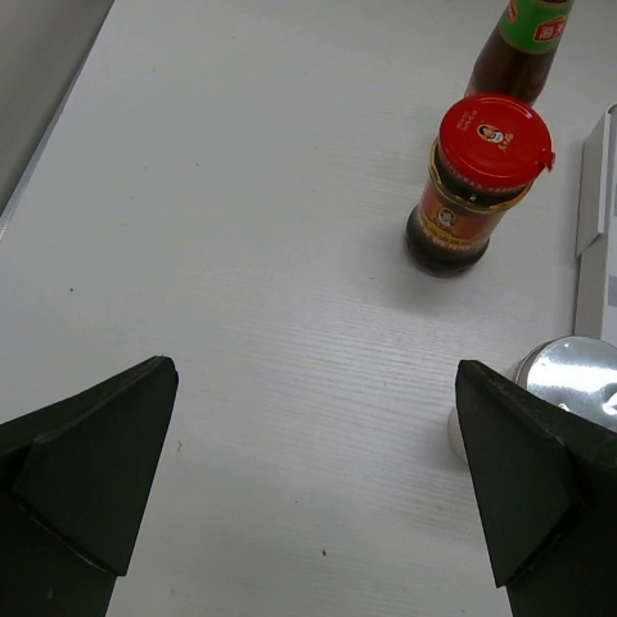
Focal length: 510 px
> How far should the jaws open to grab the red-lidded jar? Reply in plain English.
Probably around 5.7 centimetres.
